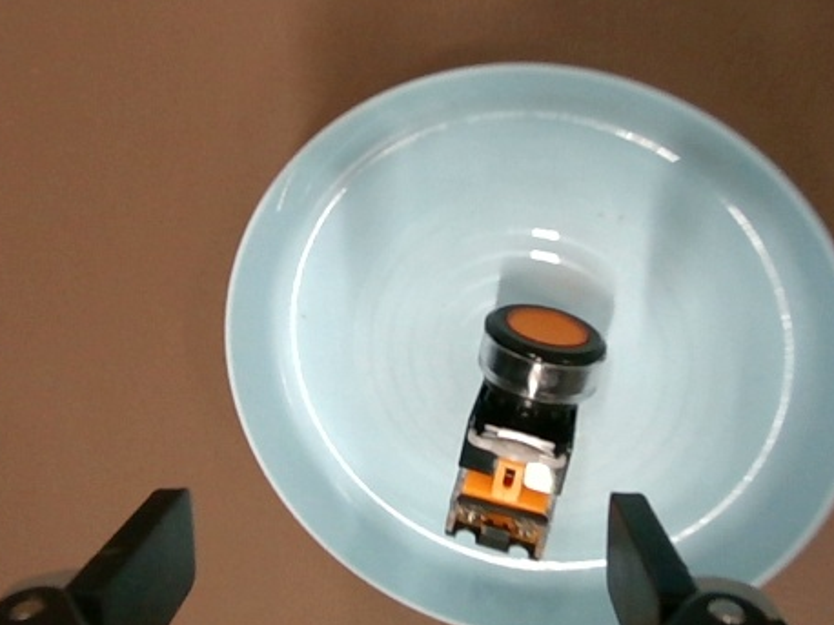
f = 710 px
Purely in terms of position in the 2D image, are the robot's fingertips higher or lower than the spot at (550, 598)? Higher
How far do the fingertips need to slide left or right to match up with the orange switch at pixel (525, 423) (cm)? 3.2 centimetres right
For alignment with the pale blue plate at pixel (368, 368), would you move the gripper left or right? Left
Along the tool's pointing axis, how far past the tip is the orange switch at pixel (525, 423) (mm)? 27 millimetres
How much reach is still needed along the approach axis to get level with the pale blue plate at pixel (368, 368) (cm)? 6.6 centimetres
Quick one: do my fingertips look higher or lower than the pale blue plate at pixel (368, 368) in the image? Lower
